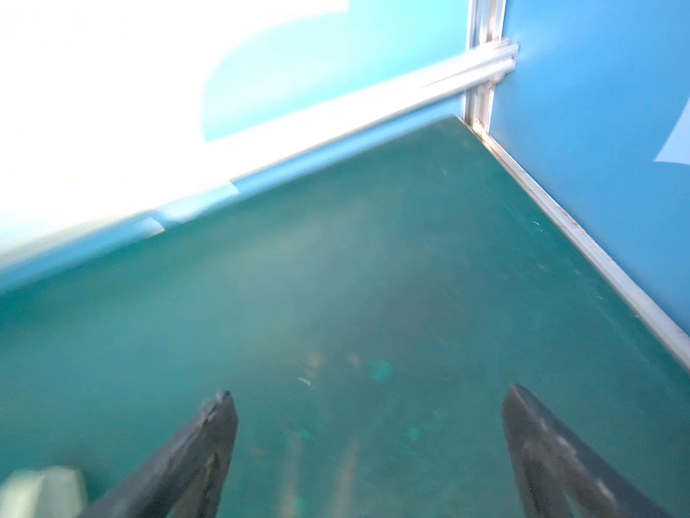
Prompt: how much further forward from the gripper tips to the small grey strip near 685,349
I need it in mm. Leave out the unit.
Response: 107

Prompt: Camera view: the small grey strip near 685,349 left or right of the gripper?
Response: right

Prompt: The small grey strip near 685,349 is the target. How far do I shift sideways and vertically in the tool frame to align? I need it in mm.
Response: 262 to the right / 96 down

